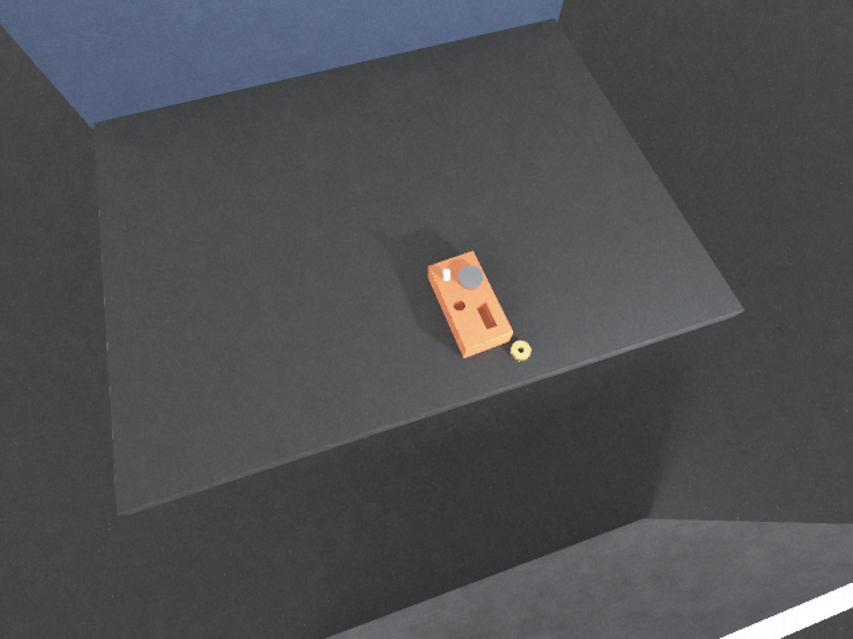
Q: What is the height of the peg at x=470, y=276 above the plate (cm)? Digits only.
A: 1.0
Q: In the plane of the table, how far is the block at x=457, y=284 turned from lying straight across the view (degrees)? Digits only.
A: 69
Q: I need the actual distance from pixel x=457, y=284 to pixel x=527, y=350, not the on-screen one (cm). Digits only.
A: 15.8
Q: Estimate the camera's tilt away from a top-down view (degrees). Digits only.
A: 23
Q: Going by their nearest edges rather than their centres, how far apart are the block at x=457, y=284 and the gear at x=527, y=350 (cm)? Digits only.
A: 0.8
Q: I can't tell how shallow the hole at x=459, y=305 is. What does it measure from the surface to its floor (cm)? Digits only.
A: 2.0
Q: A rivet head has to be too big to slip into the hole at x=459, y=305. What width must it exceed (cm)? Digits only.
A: 1.9
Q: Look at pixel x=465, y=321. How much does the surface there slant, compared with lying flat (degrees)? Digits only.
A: 0
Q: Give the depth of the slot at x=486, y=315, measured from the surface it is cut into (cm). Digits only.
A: 2.3
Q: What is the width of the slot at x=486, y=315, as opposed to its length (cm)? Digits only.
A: 1.8
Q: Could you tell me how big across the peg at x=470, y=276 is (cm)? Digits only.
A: 4.1
